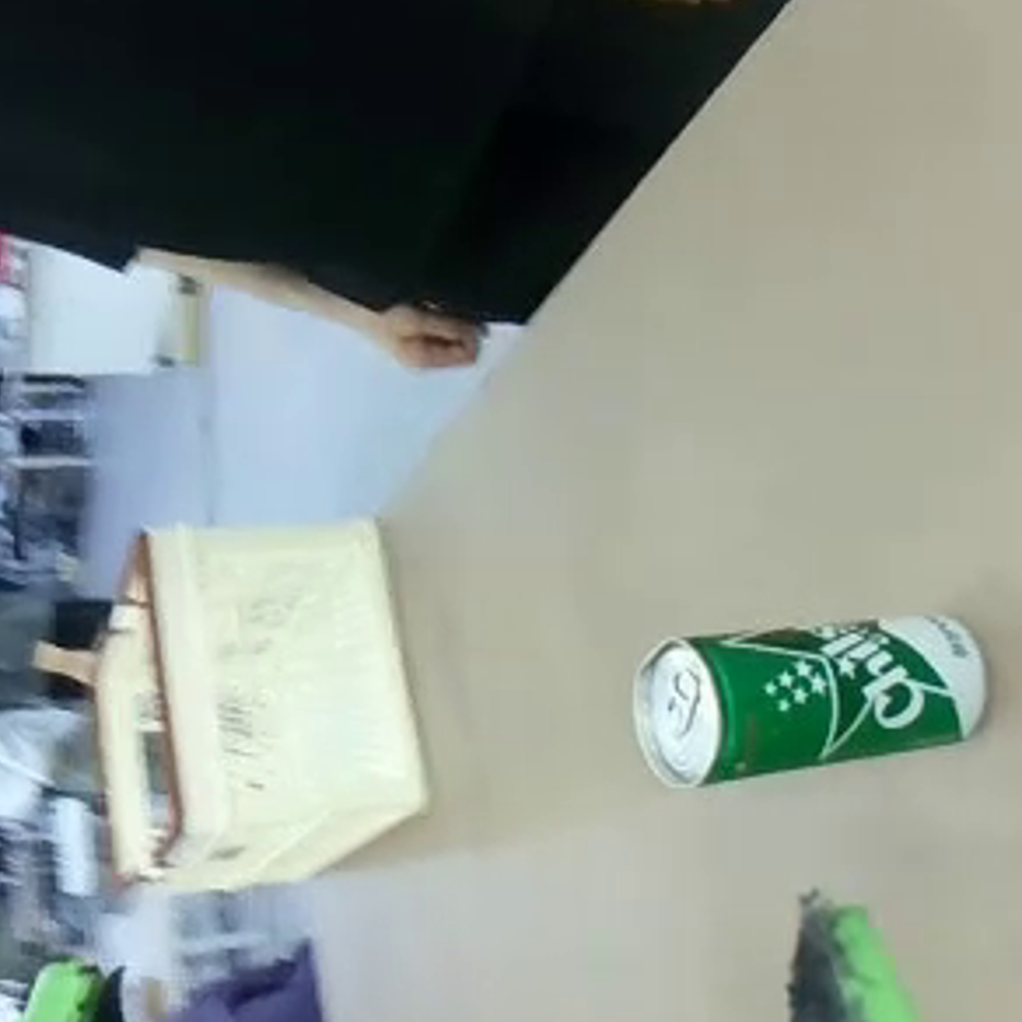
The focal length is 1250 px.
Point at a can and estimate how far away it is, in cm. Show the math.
Position in the image: (810, 701)
Opposite edges: (804, 626), (816, 766)
Span in the image = sqrt((816 - 804)^2 + (766 - 626)^2) = 141 px
True span: about 5.1 cm
Distance from the camera = focal length * true span / span in the image = 1250 * 5.1 / 141 = 45.2 cm
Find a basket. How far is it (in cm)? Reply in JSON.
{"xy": [285, 670], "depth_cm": 99.2}
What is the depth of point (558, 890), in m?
0.802
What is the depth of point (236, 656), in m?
0.976
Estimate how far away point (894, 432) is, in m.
0.518
